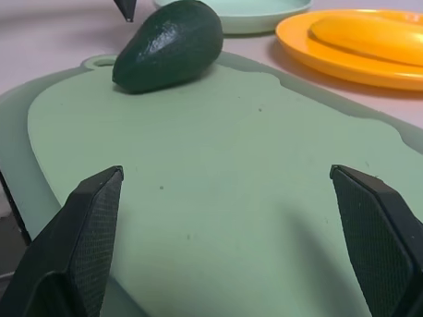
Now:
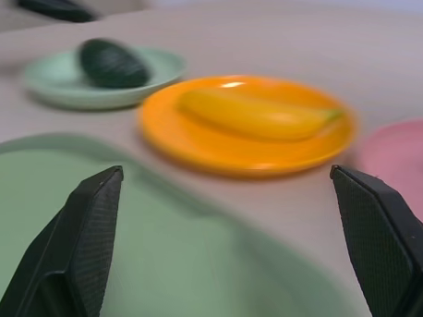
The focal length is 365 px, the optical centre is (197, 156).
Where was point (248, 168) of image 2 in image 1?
[401, 81]
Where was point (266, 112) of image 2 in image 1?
[415, 35]
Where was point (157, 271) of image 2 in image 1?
[320, 153]
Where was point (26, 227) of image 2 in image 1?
[185, 111]
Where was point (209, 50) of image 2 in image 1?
out of view
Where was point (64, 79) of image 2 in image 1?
hidden
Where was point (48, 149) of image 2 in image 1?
hidden
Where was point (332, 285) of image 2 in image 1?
out of view
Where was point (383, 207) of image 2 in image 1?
on the gripper
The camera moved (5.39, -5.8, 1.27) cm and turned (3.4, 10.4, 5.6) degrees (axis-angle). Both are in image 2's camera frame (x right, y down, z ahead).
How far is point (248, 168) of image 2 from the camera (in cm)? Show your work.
In image 1: (401, 81)
Lens distortion: small
Corrected for the turn = (401, 81) rotated by (-3.4, -10.4, -5.6) degrees = (313, 93)
Parallax in y = 93 − 168 = -75 px
Pixels from centre = 93 − 156 = -63 px
Depth = (focal length × move down − pixels from centre × move ahead) ÷ parallax = (365 × (-5.8) − (-63) × 1.27) ÷ (-75) = (-2117 − (-80.01)) ÷ (-75) = -2036.99 ÷ (-75) = 27.2 cm
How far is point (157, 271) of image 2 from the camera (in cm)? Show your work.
In image 1: (320, 153)
Lens distortion: small
Corrected for the turn = (320, 153) rotated by (-3.4, -10.4, -5.6) degrees = (250, 166)
Parallax in y = 166 − 271 = -105 px
Pixels from centre = 166 − 156 = 10 px
Depth = (focal length × move down − pixels from centre × move ahead) ÷ parallax = (365 × (-5.8) − 10 × 1.27) ÷ (-105) = (-2117 − 12.7) ÷ (-105) = -2129.7 ÷ (-105) = 20.3 cm
